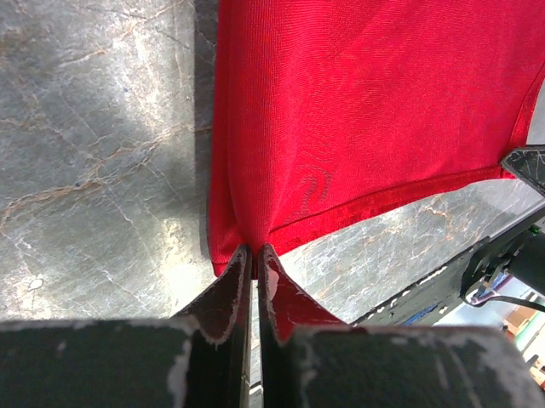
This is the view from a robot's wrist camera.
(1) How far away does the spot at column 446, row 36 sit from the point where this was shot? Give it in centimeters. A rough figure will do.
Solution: 17
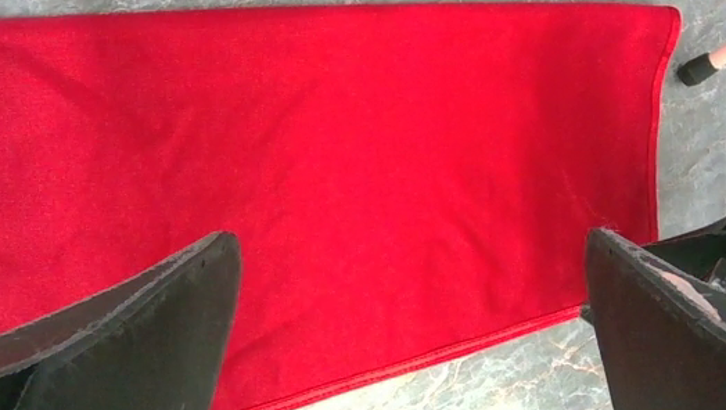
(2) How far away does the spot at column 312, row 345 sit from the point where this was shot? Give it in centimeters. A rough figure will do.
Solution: 37
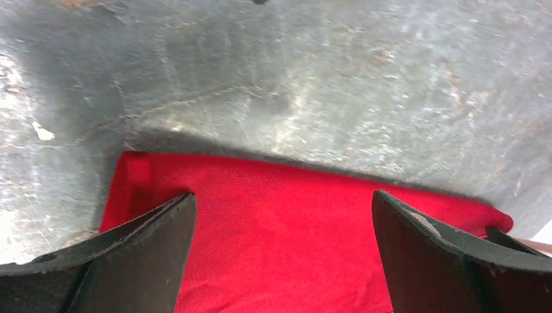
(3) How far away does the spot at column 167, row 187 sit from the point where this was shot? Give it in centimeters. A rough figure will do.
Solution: 15
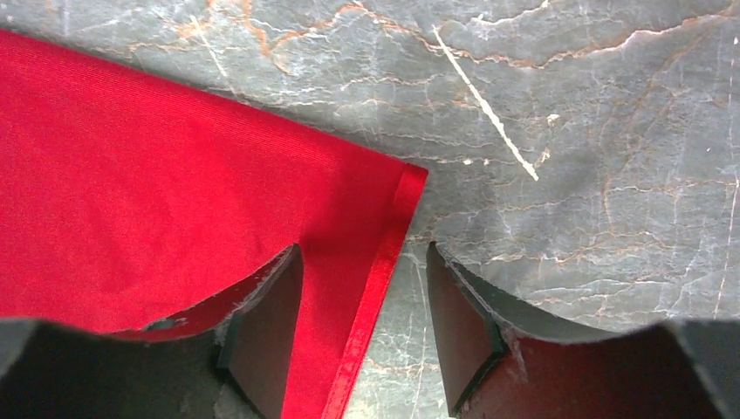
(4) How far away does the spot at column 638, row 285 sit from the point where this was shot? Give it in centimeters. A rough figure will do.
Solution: 16
